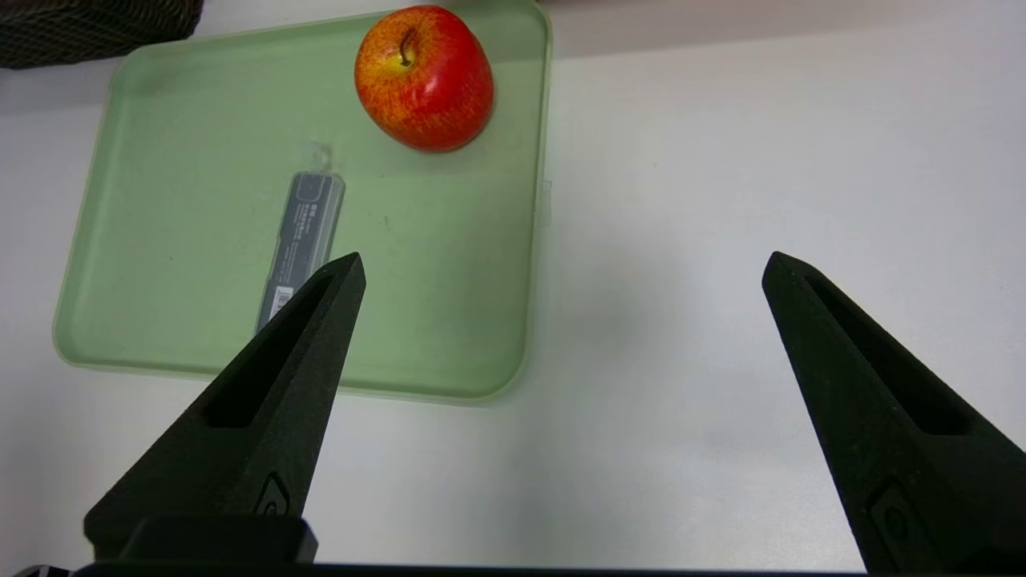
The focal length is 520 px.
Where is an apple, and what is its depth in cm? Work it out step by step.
Position in the image: (426, 86)
Edges: (371, 118), (479, 43)
Size in pixels = √((479 − 371)² + (118 − 43)²) = 131 px
Physical size ≈ 7.5 cm
Depth = focal length × physical size ÷ size in pixels = 520 × 7.5 ÷ 131 = 29.8 cm
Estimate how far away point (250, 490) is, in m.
0.073
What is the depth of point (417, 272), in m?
0.337
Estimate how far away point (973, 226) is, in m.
0.261
